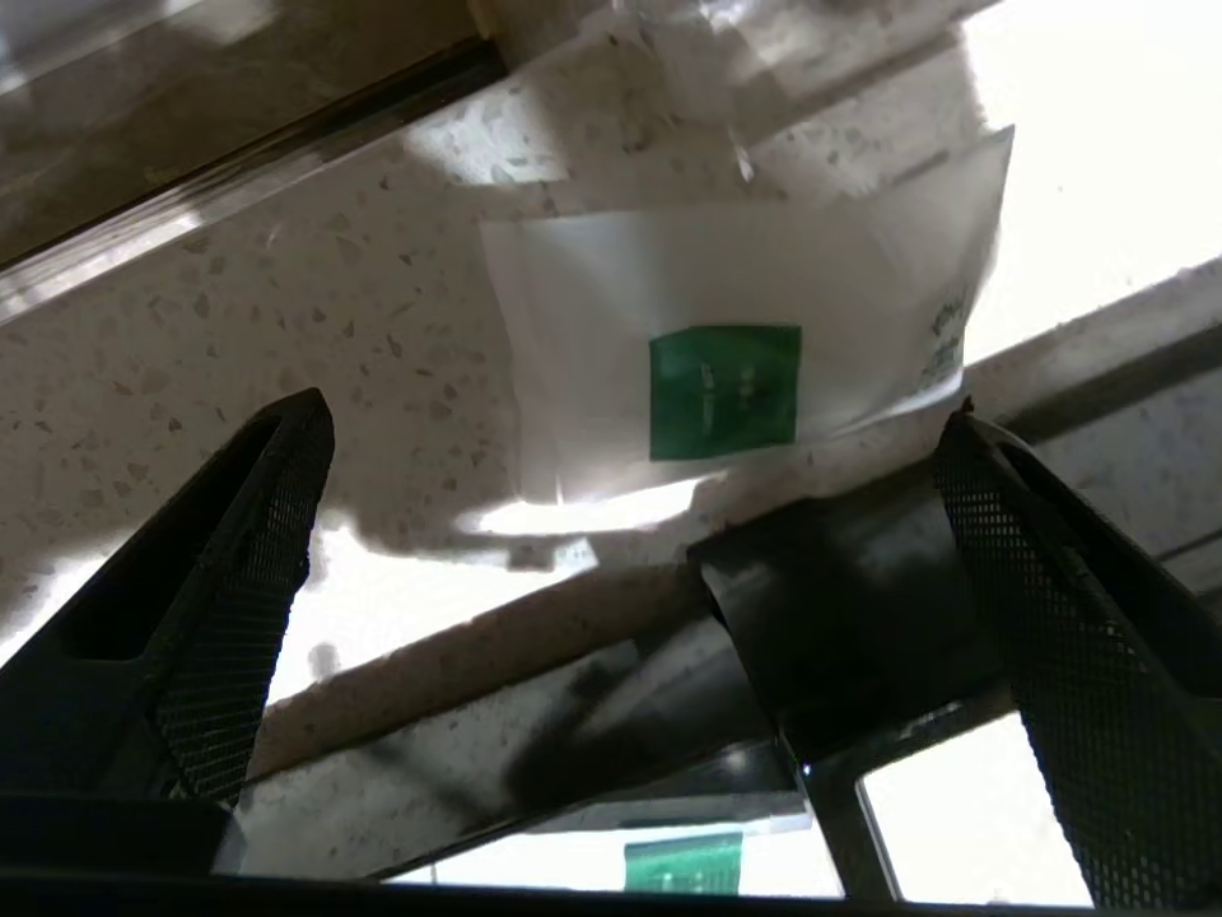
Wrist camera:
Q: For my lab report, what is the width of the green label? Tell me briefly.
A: About 2.6 centimeters across.
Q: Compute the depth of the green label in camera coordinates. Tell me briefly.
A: About 14.6 centimeters.
